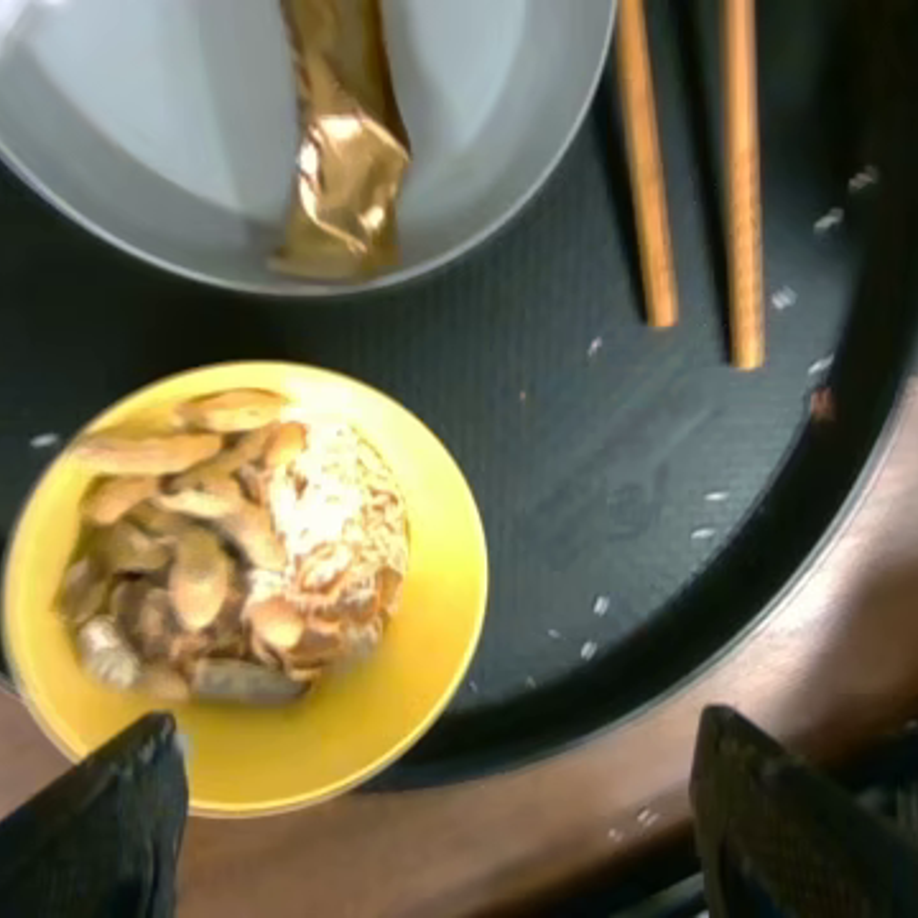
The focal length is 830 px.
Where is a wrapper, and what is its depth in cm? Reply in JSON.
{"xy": [337, 246], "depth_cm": 22.6}
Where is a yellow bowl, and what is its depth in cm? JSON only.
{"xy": [276, 756], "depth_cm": 23.6}
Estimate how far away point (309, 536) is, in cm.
24.8
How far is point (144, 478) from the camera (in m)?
0.221
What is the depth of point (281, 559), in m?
0.245
